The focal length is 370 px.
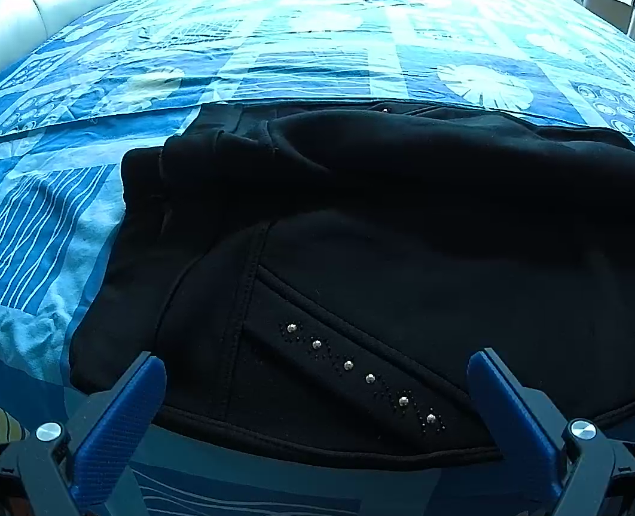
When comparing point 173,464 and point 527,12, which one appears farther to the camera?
point 527,12

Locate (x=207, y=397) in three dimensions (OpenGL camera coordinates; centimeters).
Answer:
(-5.2, -6.6, -16.0)

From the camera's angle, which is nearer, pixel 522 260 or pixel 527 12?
pixel 522 260

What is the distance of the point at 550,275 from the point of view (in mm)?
189

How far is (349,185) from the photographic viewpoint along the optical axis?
221 millimetres

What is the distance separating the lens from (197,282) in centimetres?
18.7

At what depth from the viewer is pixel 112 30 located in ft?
2.168

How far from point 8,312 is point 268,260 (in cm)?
20.2

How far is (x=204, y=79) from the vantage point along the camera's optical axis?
39.1 cm

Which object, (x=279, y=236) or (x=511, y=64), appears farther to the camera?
(x=511, y=64)

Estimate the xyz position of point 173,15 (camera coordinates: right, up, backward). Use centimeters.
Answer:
(-33.2, 55.6, -66.4)

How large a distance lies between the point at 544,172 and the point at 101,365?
0.288m

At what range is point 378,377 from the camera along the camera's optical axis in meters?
0.159

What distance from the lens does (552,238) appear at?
0.205 metres

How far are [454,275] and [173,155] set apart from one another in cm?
18.7

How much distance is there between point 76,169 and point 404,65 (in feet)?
1.252

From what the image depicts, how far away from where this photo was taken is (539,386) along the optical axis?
5.94 inches

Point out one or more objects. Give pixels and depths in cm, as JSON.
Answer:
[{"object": "bed", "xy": [317, 37], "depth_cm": 46.6}, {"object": "pants", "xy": [437, 246], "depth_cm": 20.3}]
